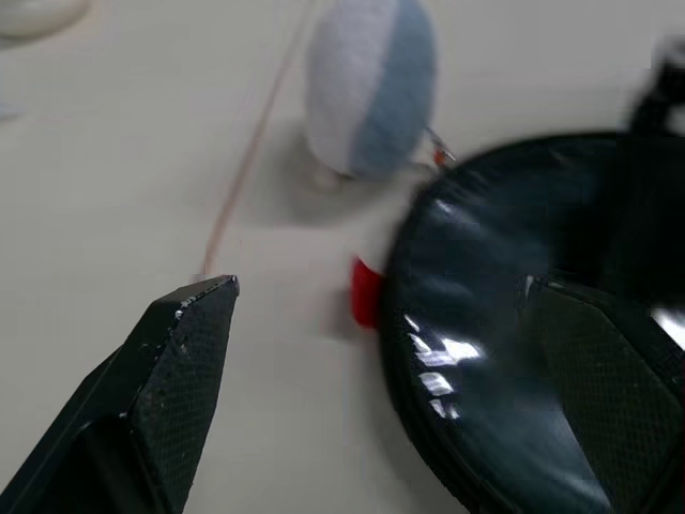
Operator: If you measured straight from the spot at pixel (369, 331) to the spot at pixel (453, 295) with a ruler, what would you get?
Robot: 3.3 cm
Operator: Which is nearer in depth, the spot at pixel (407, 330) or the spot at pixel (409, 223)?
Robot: the spot at pixel (407, 330)
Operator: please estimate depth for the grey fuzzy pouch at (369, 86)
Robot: 16.6 cm
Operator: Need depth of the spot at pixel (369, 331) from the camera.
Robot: 15.7 cm
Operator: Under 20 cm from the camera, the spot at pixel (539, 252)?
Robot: yes
